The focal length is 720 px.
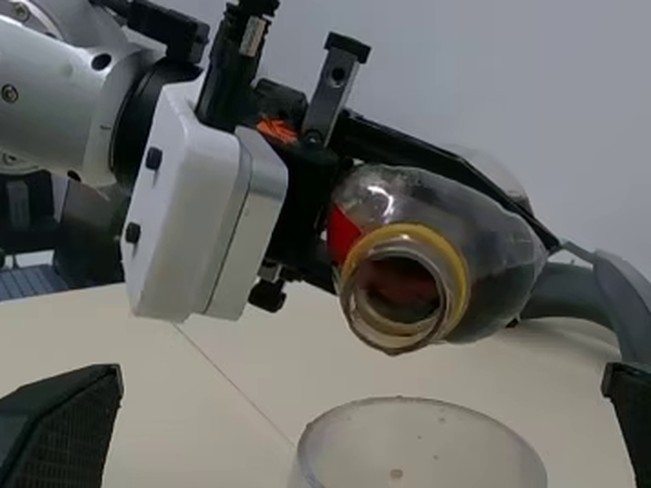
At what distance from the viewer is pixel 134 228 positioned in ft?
0.613

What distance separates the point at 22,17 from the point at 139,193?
0.079m

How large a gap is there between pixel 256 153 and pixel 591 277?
0.451 meters

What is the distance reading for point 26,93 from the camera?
222 millimetres

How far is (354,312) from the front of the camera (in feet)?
0.585

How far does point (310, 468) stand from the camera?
22.9 centimetres

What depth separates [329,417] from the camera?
0.831 feet

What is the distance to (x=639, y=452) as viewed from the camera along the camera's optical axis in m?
0.093

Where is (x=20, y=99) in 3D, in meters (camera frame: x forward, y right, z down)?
(0.223, -0.094, -0.044)

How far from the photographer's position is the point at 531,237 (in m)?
0.195

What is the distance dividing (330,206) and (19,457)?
0.454 ft

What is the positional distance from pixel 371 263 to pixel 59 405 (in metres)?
0.104

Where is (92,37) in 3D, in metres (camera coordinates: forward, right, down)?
(0.229, -0.073, -0.064)

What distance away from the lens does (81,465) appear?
81 millimetres

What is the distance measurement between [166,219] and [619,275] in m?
0.438

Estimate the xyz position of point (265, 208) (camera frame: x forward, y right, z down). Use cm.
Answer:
(17.4, -1.4, -0.8)

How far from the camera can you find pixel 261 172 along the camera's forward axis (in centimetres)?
17.2

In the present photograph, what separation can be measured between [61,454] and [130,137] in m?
0.160
